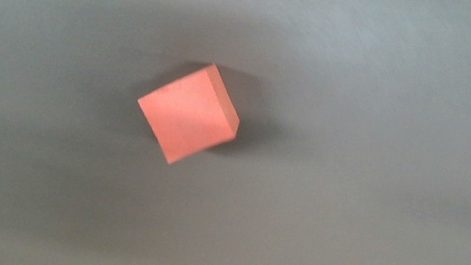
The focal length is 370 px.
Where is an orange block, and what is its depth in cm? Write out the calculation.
Position in the image: (191, 113)
Edges: (176, 81), (205, 148)
Size in the image = sqrt((205 - 176)^2 + (148 - 81)^2) = 73 px
Physical size ≈ 6.0 cm
Distance from the camera = focal length * physical size / size in the image = 370 * 6.0 / 73 = 30.4 cm
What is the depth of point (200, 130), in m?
0.31
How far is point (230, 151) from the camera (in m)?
0.37
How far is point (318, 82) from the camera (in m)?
0.34
